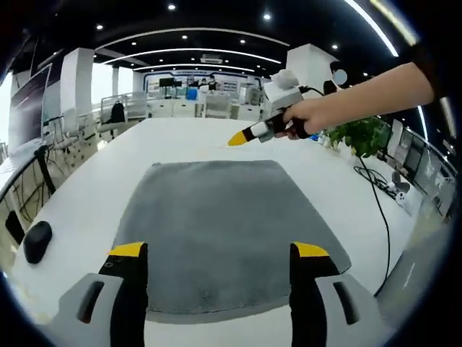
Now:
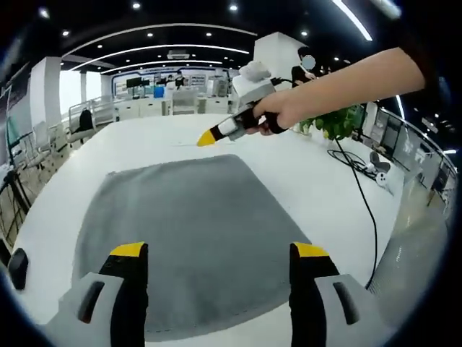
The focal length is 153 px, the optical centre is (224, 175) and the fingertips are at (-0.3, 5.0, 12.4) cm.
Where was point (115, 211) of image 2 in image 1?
[161, 199]
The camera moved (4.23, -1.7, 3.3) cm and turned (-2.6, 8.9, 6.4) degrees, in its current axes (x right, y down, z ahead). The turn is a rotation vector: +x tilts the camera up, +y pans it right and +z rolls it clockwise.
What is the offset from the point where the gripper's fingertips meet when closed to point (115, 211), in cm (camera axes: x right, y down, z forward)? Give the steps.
In image 1: (161, 199)
Lens distortion: too large to triangulate
Depth by eye: about 21.6 cm
Right of the camera: about -19.6 cm
Down from the camera: about 6.4 cm
From the fingertips = (right, down, depth) - fingertips = (-19.6, 6.4, 21.6) - (-0.3, 5.0, 12.4) = (-19.3, 1.4, 9.2) cm
Would the fingertips close on that exact spot? no
